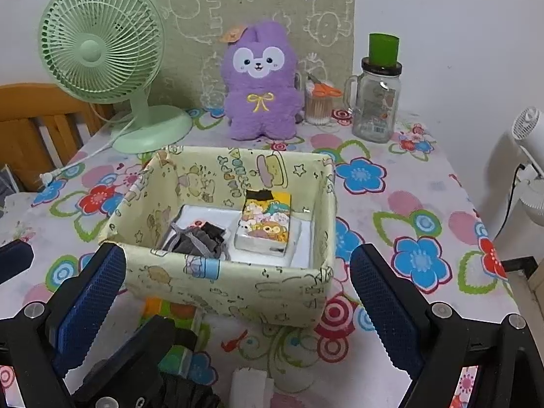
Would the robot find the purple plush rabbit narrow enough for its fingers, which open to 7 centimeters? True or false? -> False
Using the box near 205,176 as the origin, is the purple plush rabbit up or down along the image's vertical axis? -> Up
